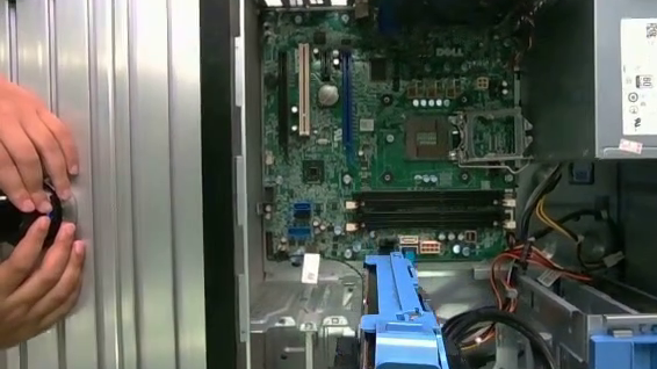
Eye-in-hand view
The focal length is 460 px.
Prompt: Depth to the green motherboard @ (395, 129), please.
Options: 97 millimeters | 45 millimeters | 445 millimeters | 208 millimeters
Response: 445 millimeters

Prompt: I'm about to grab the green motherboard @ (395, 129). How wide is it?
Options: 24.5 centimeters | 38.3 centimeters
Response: 24.5 centimeters

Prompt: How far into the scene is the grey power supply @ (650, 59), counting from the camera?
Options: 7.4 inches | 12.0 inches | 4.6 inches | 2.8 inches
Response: 12.0 inches

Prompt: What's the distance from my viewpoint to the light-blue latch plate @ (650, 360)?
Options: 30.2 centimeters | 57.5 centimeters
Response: 30.2 centimeters

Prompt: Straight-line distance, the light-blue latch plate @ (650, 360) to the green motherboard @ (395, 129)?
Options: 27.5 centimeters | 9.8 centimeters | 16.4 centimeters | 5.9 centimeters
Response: 27.5 centimeters

